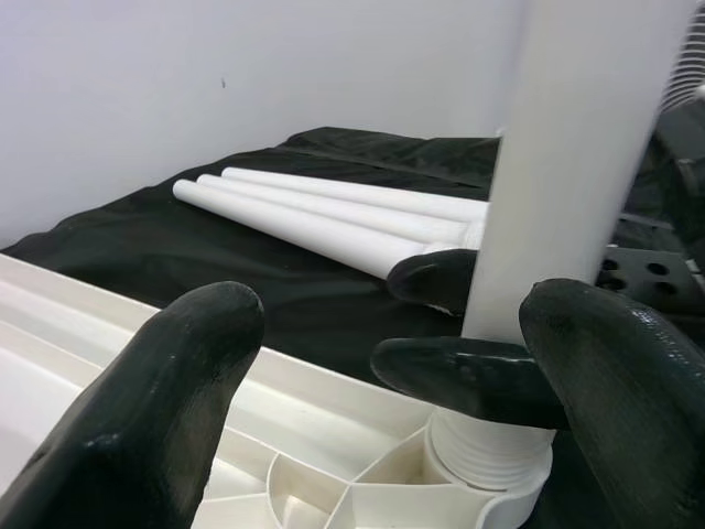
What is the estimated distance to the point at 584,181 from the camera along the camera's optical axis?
0.390 feet

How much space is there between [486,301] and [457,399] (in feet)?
0.10

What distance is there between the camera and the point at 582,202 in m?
0.12

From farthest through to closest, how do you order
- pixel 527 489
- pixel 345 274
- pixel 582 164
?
pixel 345 274 → pixel 527 489 → pixel 582 164

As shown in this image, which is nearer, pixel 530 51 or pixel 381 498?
pixel 530 51

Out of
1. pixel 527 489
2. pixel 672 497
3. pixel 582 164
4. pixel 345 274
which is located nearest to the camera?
pixel 672 497

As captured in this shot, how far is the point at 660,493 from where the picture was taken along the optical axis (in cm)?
6.3

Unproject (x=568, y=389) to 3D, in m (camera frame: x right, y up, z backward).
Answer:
(0.040, -0.024, -0.085)

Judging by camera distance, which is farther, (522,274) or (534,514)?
(534,514)

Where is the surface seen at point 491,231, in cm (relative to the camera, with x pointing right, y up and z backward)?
(4.0, 0.9, -13.7)

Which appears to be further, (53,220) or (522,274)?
(53,220)

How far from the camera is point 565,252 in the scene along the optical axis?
0.13 m

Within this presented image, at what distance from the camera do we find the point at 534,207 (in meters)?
0.12

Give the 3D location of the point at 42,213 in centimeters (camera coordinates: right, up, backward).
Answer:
(-30.9, 4.8, -43.0)

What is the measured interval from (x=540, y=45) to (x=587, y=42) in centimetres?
1.1

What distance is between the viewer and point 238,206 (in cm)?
41.1

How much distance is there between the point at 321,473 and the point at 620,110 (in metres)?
0.16

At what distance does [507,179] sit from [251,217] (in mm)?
303

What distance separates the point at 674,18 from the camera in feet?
0.33

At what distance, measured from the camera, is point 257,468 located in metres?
0.20

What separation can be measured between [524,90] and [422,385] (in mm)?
90

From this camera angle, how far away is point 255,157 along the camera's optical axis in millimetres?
562

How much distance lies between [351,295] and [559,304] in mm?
236
